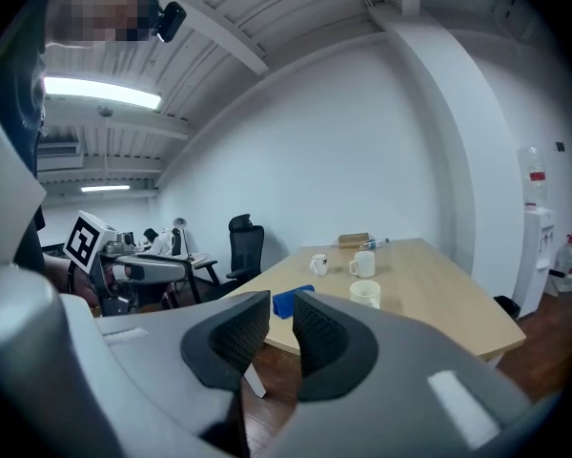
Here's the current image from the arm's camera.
Operator: Who's closer to the camera, point (291, 242) or point (168, 188)?
[A] point (291, 242)
[B] point (168, 188)
Robot: A
Operator: Is point (172, 200) further away from the camera than point (413, 174)?
[A] No
[B] Yes
Robot: B
Operator: How far is point (216, 240) from me, looking through this camera?
[A] 0.91 meters
[B] 0.42 meters
[C] 4.41 meters
[D] 2.01 meters
Robot: D
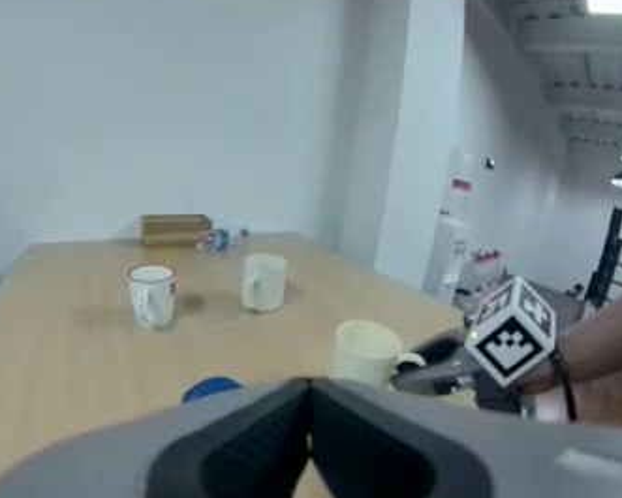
Operator: Who's closer to the camera, point (384, 66) or point (64, 87)?
[A] point (64, 87)
[B] point (384, 66)
Robot: A
Operator: Is point (485, 277) further away from the camera than point (395, 247)?
[A] Yes
[B] No
Robot: A
Operator: How far is point (485, 292) from me, looking through this camera?
[A] 1.52 meters
[B] 6.41 meters
[C] 3.97 meters
[D] 2.46 meters
Robot: D
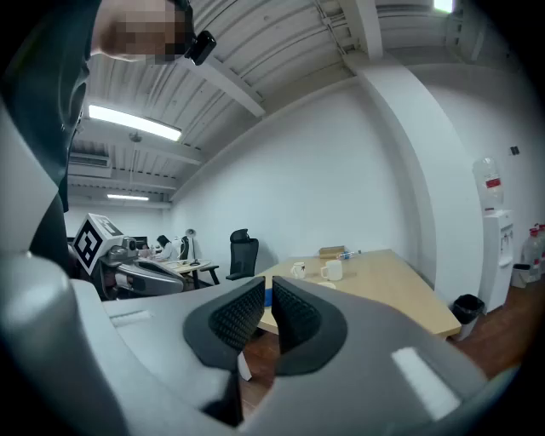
Operator: Who's closer to the camera, point (219, 219) or point (197, 218)?
[A] point (197, 218)
[B] point (219, 219)
Robot: B
Operator: Is point (196, 272) further away from the camera than point (201, 245)?
[A] No
[B] Yes
Robot: A
Operator: How far is point (161, 168) from me, looking through this camera?
[A] 2.69 meters
[B] 4.54 meters
Robot: A
